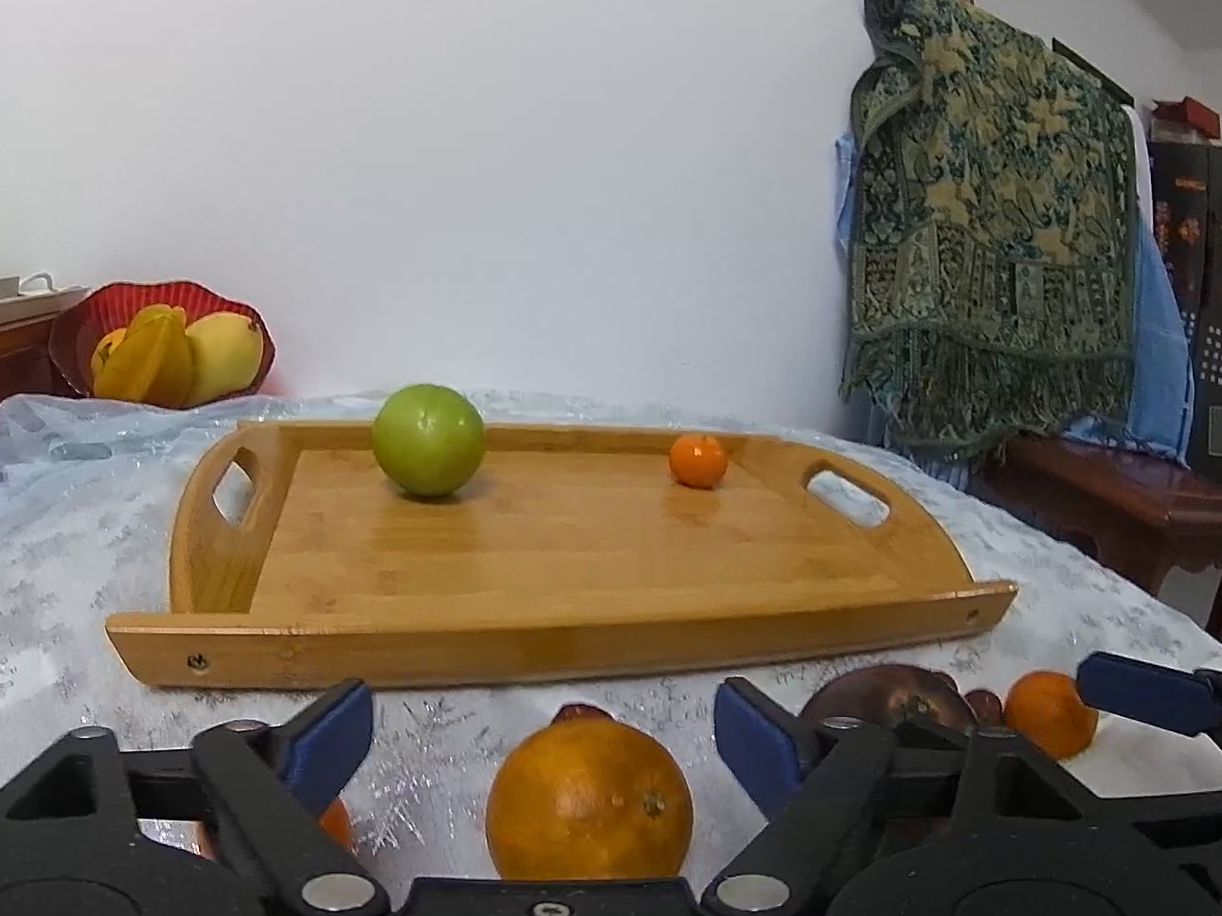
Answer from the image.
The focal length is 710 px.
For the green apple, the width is 59 mm.
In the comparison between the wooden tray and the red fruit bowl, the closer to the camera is the wooden tray.
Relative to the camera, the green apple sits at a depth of 355 mm.
